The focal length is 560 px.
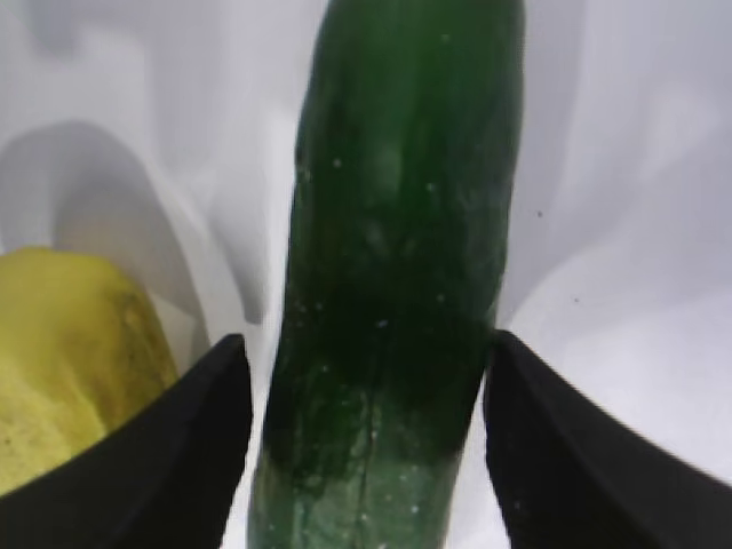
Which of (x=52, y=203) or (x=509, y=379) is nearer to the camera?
(x=509, y=379)

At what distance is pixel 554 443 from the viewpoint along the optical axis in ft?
0.263

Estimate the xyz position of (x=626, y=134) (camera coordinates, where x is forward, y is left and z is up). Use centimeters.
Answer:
(11.8, -5.4, 2.5)

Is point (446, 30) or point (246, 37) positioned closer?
point (446, 30)

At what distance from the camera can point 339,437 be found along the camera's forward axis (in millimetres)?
102

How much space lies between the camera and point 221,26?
119 millimetres

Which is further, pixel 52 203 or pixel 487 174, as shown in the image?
pixel 52 203

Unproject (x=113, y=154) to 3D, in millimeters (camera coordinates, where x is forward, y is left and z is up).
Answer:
(132, 60, 23)

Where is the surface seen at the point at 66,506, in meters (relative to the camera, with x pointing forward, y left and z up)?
(0.063, 0.033, -0.028)

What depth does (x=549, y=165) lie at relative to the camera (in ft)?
0.400

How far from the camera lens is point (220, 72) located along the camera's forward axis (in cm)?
12.3

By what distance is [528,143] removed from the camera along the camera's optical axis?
0.121 metres

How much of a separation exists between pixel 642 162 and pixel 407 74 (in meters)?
0.064

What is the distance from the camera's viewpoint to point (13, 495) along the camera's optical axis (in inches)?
2.57

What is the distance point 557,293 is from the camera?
13.2cm

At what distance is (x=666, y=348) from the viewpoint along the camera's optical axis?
0.134 m

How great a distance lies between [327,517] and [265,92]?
3.48 inches

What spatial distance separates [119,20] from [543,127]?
9.3cm

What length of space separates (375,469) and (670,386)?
8.0 cm

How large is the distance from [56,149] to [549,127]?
11.3 cm
